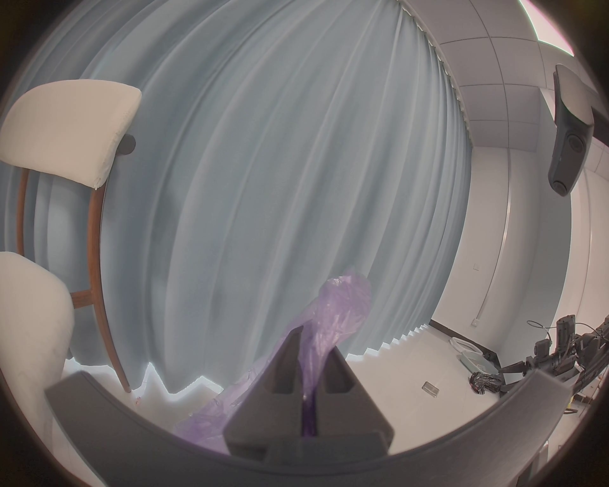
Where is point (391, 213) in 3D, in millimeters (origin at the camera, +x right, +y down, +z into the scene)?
(387, -138, 672)

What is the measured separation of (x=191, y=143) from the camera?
271 millimetres

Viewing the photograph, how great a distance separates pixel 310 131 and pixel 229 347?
622 millimetres

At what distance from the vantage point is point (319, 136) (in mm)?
343

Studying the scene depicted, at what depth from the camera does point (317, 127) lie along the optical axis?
338mm

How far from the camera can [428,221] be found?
88.1 cm

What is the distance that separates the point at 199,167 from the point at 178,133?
6.30 inches

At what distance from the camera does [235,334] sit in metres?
0.402

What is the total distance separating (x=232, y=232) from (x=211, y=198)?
109 mm

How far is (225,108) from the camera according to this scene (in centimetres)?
25.1

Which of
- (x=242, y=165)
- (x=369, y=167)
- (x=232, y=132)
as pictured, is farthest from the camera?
(x=369, y=167)

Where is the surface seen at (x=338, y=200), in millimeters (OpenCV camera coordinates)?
(97, -127, 463)

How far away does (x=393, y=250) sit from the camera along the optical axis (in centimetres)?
71.1

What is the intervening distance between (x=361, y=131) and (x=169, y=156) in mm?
536

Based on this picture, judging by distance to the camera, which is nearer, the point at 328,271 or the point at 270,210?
the point at 270,210

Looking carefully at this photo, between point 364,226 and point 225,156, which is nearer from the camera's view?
point 225,156

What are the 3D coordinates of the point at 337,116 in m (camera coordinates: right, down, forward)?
(0.106, -0.416, 0.445)

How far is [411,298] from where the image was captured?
1.062 meters

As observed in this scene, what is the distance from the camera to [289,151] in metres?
0.355

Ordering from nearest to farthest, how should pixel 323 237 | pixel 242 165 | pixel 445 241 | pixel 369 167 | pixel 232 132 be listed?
pixel 232 132 < pixel 242 165 < pixel 323 237 < pixel 369 167 < pixel 445 241

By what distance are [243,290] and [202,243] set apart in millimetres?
152

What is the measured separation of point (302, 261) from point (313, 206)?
16.9 centimetres

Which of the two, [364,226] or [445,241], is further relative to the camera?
[445,241]
